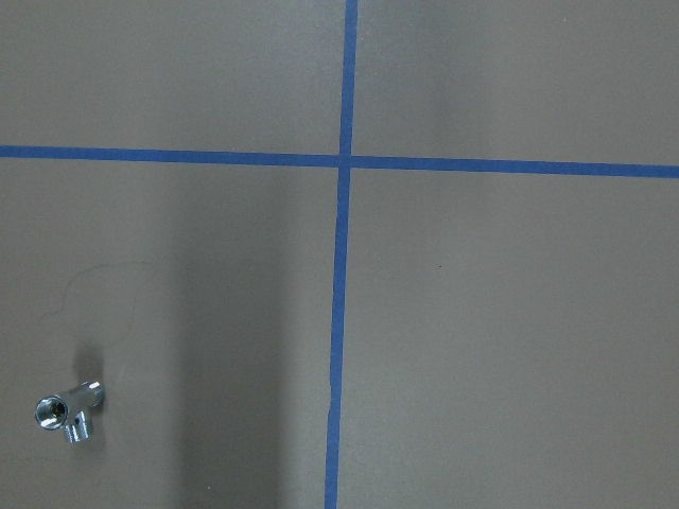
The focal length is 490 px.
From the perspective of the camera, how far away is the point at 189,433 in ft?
1.317

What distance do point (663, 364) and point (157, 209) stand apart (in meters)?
0.432

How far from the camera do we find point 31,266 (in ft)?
1.343

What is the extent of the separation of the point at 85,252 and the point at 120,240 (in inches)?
1.24

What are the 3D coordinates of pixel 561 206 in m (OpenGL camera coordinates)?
(0.181, 0.038, -0.399)

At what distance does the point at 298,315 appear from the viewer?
1.318ft

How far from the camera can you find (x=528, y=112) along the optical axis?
40.1 centimetres

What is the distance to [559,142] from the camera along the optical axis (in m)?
0.400

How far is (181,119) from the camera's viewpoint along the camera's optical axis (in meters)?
0.409

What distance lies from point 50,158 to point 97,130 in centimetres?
4.6

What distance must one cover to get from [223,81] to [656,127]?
358 mm

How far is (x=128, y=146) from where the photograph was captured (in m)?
0.410

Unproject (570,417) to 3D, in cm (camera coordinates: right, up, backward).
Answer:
(18.6, -13.3, -39.3)

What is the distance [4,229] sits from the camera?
0.411 meters

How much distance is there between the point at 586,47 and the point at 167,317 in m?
0.411

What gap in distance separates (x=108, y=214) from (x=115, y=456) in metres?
0.200

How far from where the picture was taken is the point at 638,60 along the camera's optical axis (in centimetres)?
40.0

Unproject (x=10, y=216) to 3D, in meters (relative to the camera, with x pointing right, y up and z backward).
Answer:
(-0.278, 0.030, -0.411)
